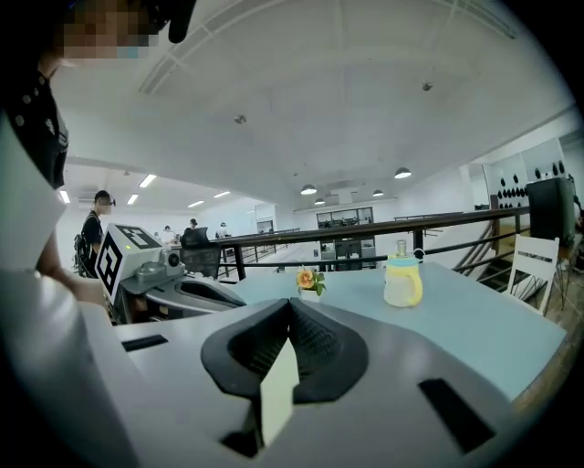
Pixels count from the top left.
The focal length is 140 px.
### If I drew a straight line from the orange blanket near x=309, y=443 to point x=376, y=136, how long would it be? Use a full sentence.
I can't find the orange blanket in this picture.

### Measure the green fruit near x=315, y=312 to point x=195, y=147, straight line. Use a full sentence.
This photo doesn't show any green fruit.

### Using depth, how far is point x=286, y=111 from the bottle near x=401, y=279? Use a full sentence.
The distance from point x=286, y=111 to the bottle near x=401, y=279 is 11 feet.

